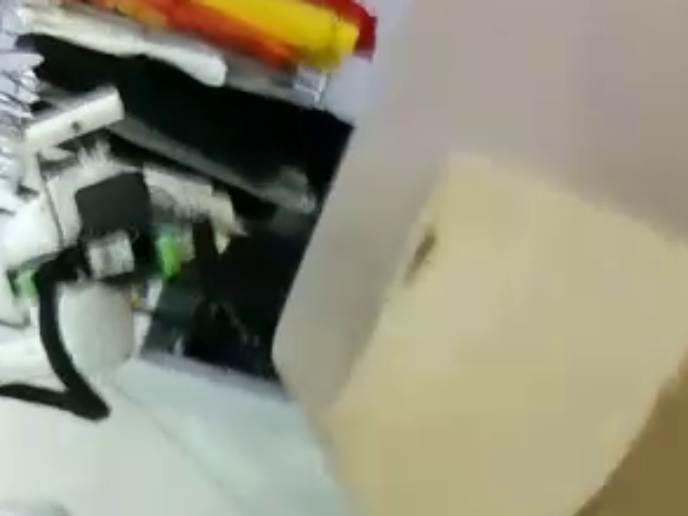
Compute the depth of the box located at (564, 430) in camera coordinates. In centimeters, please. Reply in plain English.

30.2 centimeters or so.

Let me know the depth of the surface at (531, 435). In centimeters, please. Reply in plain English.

The surface at (531, 435) sits about 32.1 centimeters away.

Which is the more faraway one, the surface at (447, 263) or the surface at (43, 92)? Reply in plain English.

It would be the surface at (43, 92).

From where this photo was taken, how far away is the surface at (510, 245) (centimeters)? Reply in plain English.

Somewhere near 38.8 centimeters.

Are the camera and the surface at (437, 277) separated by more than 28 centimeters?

Yes.

